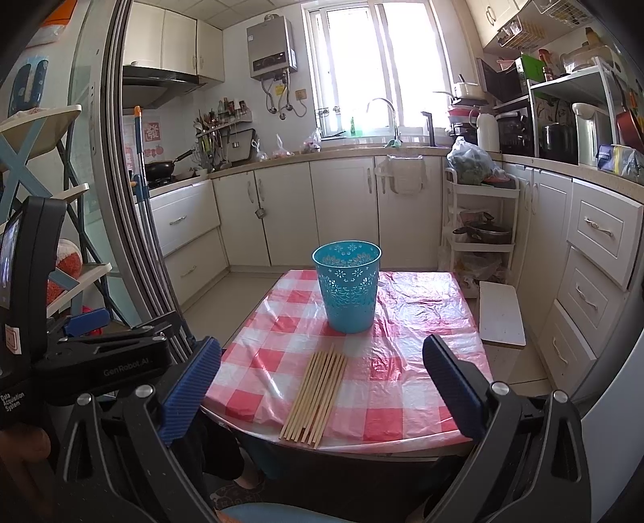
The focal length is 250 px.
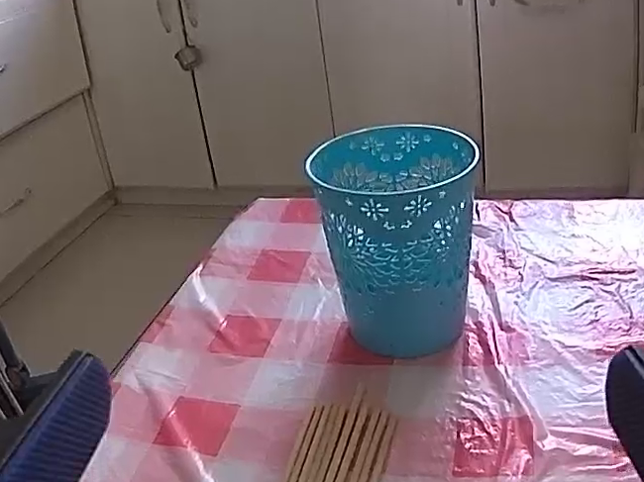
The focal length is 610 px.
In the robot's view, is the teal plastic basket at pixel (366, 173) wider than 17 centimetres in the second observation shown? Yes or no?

No

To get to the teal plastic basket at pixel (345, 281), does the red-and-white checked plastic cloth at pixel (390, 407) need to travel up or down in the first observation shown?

Up

